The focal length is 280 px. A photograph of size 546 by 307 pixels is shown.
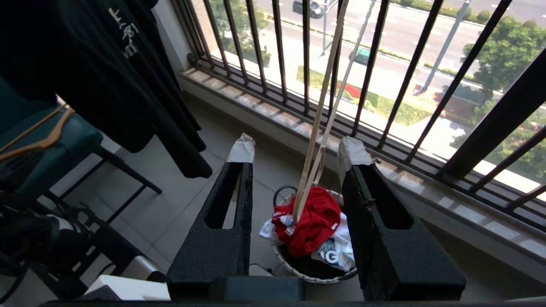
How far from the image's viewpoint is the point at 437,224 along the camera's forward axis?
1.218 metres

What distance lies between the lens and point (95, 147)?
3.756 ft

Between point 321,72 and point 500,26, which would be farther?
point 321,72

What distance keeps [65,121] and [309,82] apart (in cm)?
102.3

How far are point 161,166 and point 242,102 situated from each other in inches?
25.86

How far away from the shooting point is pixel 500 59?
69.6 centimetres

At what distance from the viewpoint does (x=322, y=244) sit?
1001 mm

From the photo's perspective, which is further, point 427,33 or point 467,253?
point 467,253

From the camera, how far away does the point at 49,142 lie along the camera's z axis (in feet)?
3.569

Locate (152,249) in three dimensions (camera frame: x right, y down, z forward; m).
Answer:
(-0.640, 0.501, 1.464)

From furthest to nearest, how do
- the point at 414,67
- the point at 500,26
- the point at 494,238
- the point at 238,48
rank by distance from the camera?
the point at 238,48, the point at 494,238, the point at 414,67, the point at 500,26

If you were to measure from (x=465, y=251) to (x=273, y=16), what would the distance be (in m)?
1.277

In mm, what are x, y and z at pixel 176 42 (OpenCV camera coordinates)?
(-548, -632, 1569)

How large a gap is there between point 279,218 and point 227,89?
2.836ft

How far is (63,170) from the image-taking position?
1.096 m

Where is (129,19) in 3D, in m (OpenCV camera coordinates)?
(-0.394, -0.370, 0.760)

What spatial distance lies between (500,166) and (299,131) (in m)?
0.780

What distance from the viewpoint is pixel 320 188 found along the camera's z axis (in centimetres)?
109.3

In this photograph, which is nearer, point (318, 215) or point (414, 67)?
point (414, 67)

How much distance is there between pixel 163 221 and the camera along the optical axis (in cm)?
152.4

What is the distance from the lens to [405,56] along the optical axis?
0.834 meters

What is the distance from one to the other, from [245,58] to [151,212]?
0.989m

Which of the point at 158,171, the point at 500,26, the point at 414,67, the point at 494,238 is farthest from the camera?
the point at 158,171
